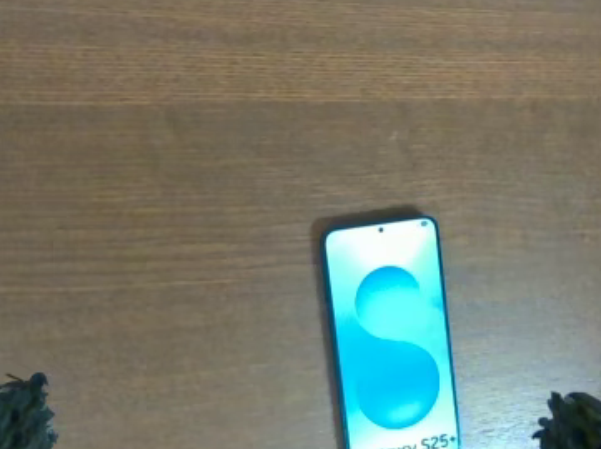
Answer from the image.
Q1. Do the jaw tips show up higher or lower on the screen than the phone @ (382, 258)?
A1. lower

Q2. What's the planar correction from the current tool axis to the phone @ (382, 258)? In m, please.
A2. 0.046m to the right; 0.091m down

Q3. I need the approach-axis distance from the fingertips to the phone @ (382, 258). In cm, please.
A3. 21.6cm

